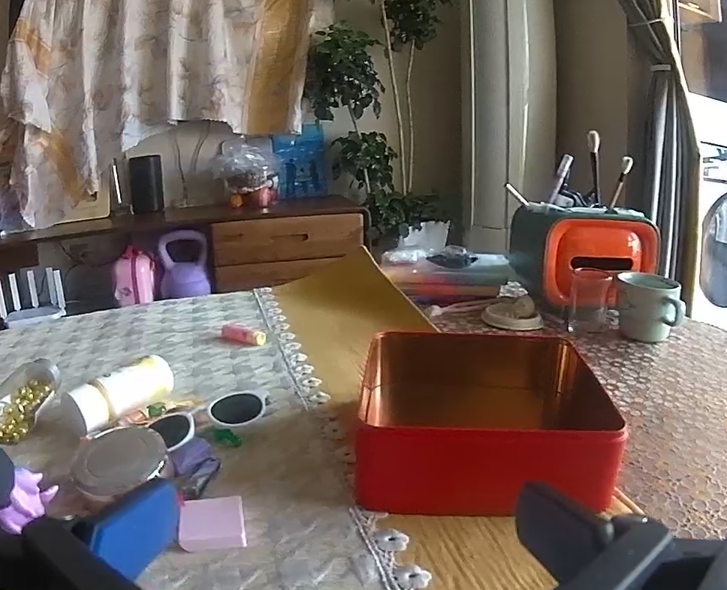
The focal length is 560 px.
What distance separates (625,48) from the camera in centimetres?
160.0

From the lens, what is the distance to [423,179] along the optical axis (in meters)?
2.091

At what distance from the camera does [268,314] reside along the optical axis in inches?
30.28

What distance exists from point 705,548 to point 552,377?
448mm

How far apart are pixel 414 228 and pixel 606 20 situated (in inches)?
40.64

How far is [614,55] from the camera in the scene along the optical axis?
1.653m

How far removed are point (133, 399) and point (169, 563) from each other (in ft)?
0.674

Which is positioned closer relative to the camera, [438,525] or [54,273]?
[438,525]

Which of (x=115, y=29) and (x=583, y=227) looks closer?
(x=583, y=227)

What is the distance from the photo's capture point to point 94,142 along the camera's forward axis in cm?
179.1

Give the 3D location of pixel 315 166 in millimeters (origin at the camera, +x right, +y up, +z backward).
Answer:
(-183, 504, -2139)

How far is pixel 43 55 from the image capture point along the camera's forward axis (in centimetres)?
166.2

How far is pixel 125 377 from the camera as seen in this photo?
475 mm

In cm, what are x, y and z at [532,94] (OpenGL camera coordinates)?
(60.5, 73.2, -187.0)

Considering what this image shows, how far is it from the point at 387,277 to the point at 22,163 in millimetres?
1623

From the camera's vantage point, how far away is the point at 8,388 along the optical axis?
489 mm

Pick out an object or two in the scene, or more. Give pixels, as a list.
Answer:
- open red tin box (487, 431)

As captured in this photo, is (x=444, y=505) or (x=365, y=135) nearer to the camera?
(x=444, y=505)
